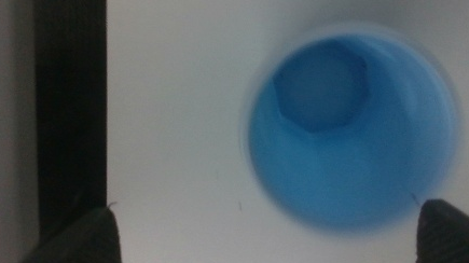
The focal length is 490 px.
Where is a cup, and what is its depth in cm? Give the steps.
Position in the image: (354, 127)
Edge pixels: (281, 61), (415, 195)
Span in the image = √((415 - 281)² + (195 - 61)²) = 190 px
Actual span ≈ 8.5 cm
Depth = focal length · actual span / span in the image = 490 · 8.5 / 190 = 21.9 cm
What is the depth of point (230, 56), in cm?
22.8
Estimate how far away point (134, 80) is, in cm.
23.1
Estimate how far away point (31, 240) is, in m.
0.252
